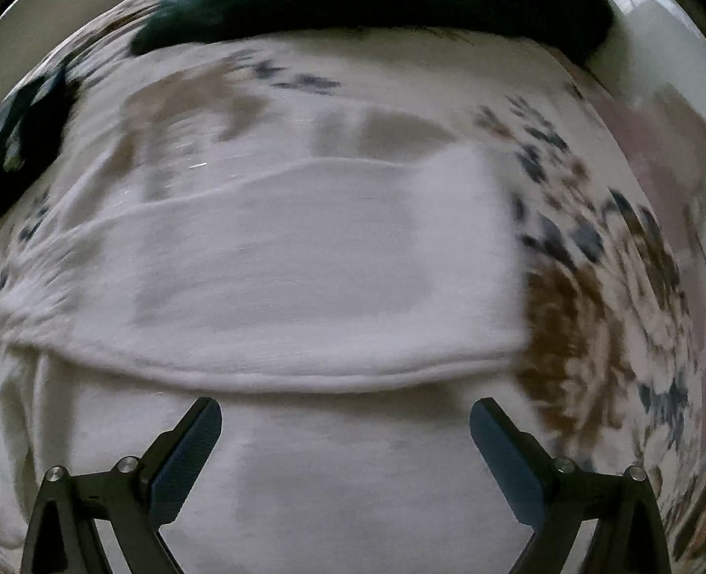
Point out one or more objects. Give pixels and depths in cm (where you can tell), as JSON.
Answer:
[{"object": "dark striped garment", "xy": [8, 136]}, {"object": "white fluffy sweater", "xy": [347, 495], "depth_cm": 13.4}, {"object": "flowered bedspread", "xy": [592, 294]}, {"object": "pink striped cloth", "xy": [662, 142]}]

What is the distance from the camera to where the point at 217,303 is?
16.2 cm

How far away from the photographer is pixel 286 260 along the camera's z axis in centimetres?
17.0

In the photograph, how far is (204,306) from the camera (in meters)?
0.161

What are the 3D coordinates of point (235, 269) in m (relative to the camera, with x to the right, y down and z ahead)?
(-0.070, -0.011, 0.168)

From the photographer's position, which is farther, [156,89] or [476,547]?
[156,89]

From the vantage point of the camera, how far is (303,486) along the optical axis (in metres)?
0.134

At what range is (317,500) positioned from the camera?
13.1cm

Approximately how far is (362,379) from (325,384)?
0.020 meters

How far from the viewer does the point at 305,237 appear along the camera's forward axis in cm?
17.5

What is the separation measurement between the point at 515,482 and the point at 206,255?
0.191m

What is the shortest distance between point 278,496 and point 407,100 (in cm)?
33.5

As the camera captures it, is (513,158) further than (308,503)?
Yes

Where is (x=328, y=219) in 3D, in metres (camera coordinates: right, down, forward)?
(-0.015, -0.041, 0.180)

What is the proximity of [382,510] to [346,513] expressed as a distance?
20 mm

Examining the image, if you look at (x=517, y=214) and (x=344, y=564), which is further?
(x=517, y=214)

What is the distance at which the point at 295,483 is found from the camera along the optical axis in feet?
0.440

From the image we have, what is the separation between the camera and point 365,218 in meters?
0.183
